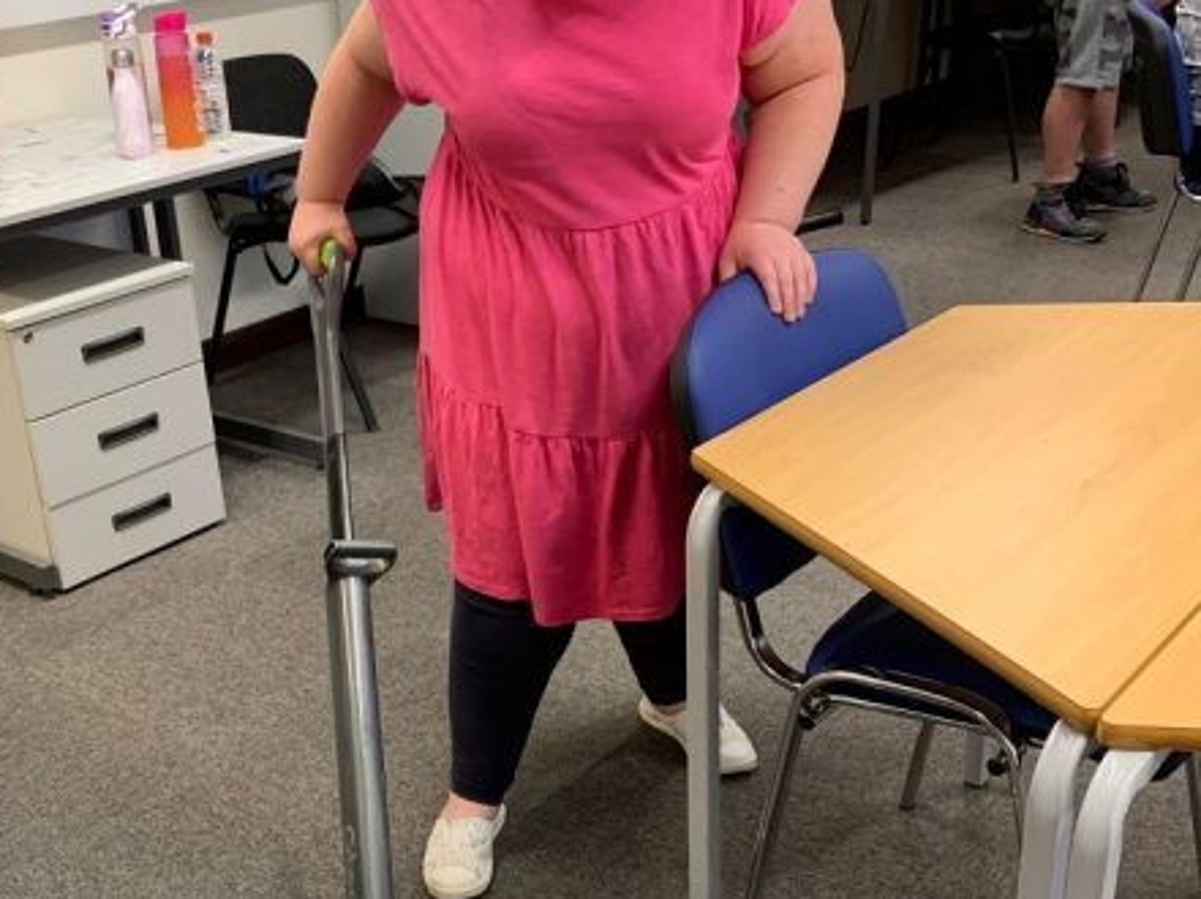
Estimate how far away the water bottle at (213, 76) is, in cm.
329.1
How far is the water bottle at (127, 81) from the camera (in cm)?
315.6
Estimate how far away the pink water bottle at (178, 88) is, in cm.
322.9
